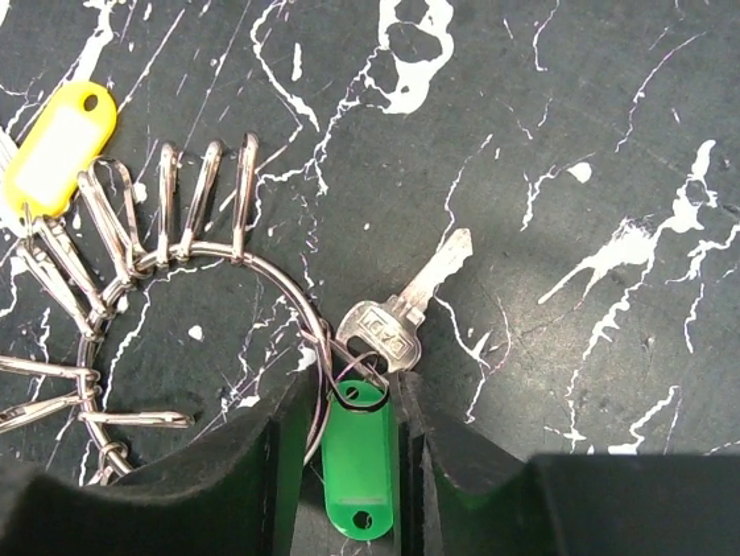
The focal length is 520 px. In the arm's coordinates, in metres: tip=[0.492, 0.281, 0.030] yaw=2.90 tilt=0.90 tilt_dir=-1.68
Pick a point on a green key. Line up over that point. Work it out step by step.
Green key: at (358, 441)
Going straight down, the gripper lands at: (351, 378)
Gap right in the image ≈ 0.003 m
Gap up in the image ≈ -0.019 m
Image right, in the arm's axes = (cos(yaw), sin(yaw)) = (cos(2.90), sin(2.90)) = (-0.971, 0.239)
Image up, in the arm's axes = (-sin(yaw), cos(yaw)) = (-0.239, -0.971)
Move = gap right × image right + gap up × image up = 0.003 × (-0.971, 0.239) + (-0.019) × (-0.239, -0.971) = (0.002, 0.019) m
Target = tip + move = (0.492, 0.281) + (0.002, 0.019) = (0.494, 0.300) m
Distance to move = √(0.002² + 0.019²) = 0.019 m
Lined up before moving (within 0.02 m)? 0.019 < 0.02, so yes
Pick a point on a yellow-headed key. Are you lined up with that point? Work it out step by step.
Yellow-headed key: at (74, 126)
Going straight down, the gripper lands at: (351, 378)
Gap right in the image ≈ -0.089 m
Gap up in the image ≈ 0.079 m
Image right, in the arm's axes = (cos(yaw), sin(yaw)) = (cos(2.90), sin(2.90)) = (-0.971, 0.239)
Image up, in the arm's axes = (-sin(yaw), cos(yaw)) = (-0.239, -0.971)
Move = gap right × image right + gap up × image up = -0.089 × (-0.971, 0.239) + 0.079 × (-0.239, -0.971) = (0.068, -0.098) m
Target = tip + move = (0.492, 0.281) + (0.068, -0.098) = (0.560, 0.183) m
Distance to move = √(0.068² + (-0.098)²) = 0.119 m
Lined up (within 0.02 m)? 0.119 ≥ 0.02, so no
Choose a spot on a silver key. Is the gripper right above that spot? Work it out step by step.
Silver key: at (388, 324)
Going straight down, the gripper lands at: (351, 378)
Gap right in the image ≈ 0.011 m
Gap up in the image ≈ 0.016 m
Image right, in the arm's axes = (cos(yaw), sin(yaw)) = (cos(2.90), sin(2.90)) = (-0.971, 0.239)
Image up, in the arm's axes = (-sin(yaw), cos(yaw)) = (-0.239, -0.971)
Move = gap right × image right + gap up × image up = 0.011 × (-0.971, 0.239) + 0.016 × (-0.239, -0.971) = (-0.015, -0.013) m
Target = tip + move = (0.492, 0.281) + (-0.015, -0.013) = (0.477, 0.268) m
Distance to move = √((-0.015)² + (-0.013)²) = 0.01985 m
Lined up (within 0.02 m)? 0.01985 < 0.02, so yes
